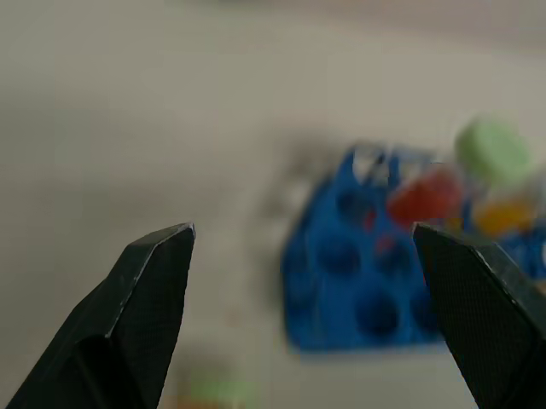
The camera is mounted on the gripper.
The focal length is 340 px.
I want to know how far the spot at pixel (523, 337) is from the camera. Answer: 5.9 centimeters.
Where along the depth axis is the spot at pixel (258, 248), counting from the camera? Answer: 23.1 centimeters.
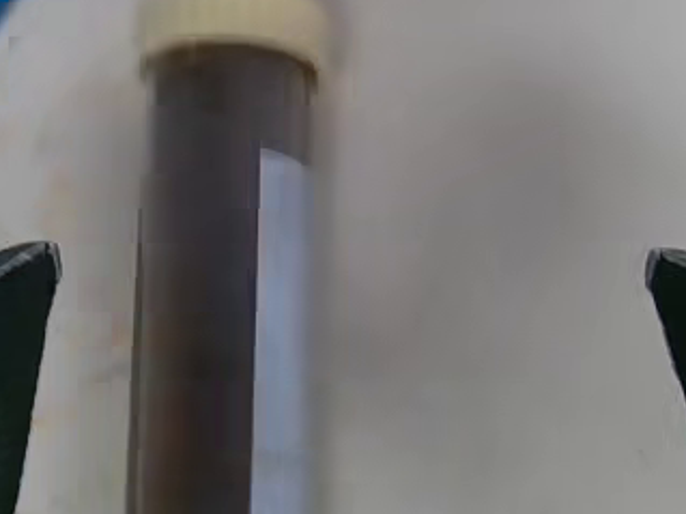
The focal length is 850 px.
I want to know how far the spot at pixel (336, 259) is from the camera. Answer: 15.5 centimeters.
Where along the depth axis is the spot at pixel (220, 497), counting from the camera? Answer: 12.9 centimeters.
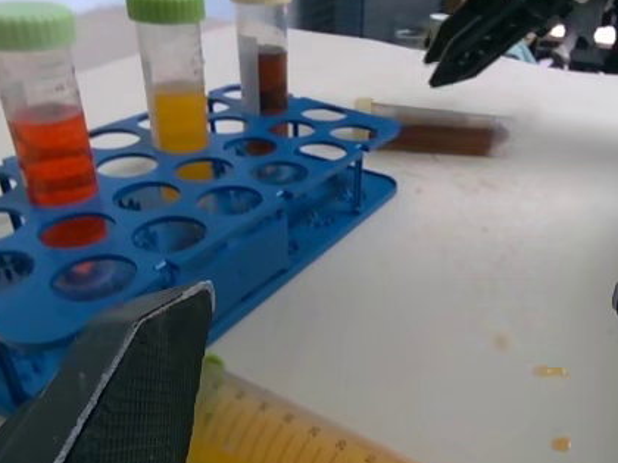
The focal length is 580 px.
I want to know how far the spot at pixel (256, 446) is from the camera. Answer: 17.0 centimeters.
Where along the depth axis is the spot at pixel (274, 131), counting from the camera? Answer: 34.4 centimeters.
